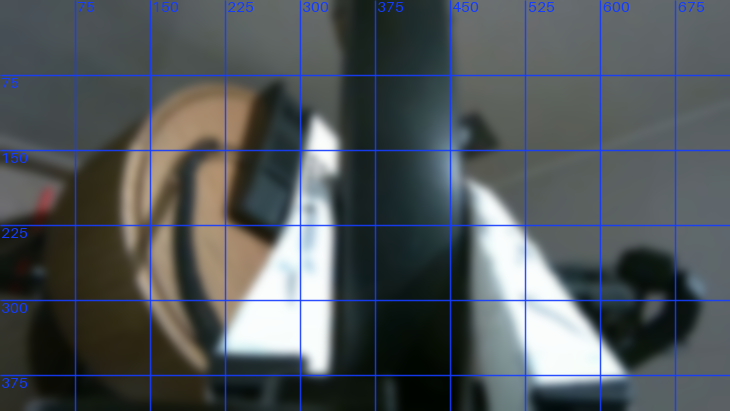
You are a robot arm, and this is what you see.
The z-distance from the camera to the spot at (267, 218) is 46.2 centimeters.
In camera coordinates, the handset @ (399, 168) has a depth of 10.3 centimeters.
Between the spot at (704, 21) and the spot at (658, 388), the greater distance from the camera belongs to the spot at (658, 388).
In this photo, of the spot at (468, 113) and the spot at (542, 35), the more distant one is the spot at (468, 113).
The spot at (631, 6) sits 59.1 centimeters from the camera.
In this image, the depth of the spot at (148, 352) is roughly 34.8 centimeters.
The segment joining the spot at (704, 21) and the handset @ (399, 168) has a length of 78.8 centimeters.
